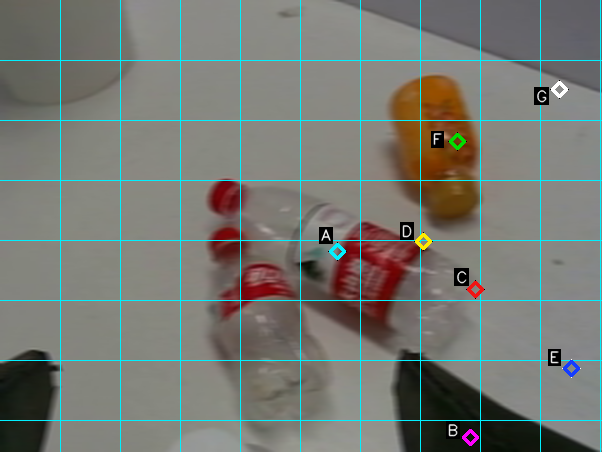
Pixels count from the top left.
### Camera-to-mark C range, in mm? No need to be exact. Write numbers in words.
four hundred sixty-eight millimetres

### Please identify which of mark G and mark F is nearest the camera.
mark F

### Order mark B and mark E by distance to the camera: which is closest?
mark B

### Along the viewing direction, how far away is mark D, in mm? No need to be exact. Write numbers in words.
five hundred fifty-three millimetres

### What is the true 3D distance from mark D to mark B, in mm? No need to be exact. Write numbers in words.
four hundred sixty-three millimetres

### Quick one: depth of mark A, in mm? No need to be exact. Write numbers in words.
four hundred seventy-eight millimetres

